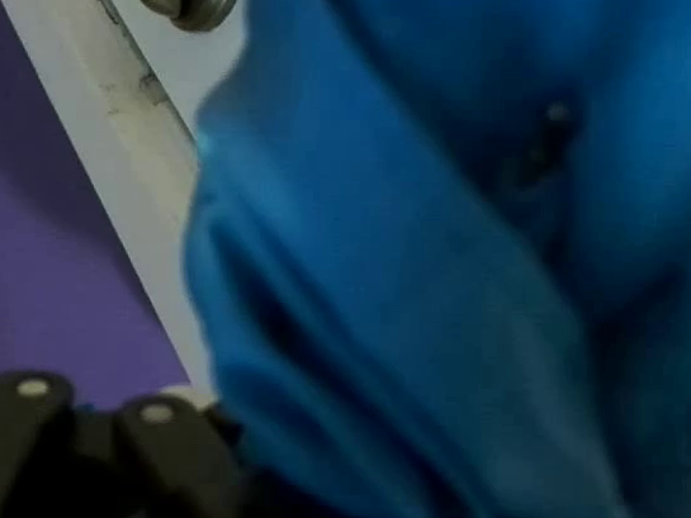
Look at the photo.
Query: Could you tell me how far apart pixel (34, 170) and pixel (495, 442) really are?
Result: 43.3 centimetres
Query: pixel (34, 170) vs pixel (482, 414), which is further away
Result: Pixel (34, 170)
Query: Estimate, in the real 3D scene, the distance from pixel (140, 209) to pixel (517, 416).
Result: 28.0 centimetres
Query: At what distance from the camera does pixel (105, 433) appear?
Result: 12.9 centimetres
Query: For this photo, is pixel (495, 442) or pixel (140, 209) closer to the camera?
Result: Pixel (495, 442)
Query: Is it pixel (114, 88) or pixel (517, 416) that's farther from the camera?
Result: Pixel (114, 88)
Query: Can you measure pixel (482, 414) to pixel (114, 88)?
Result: 32.0 centimetres
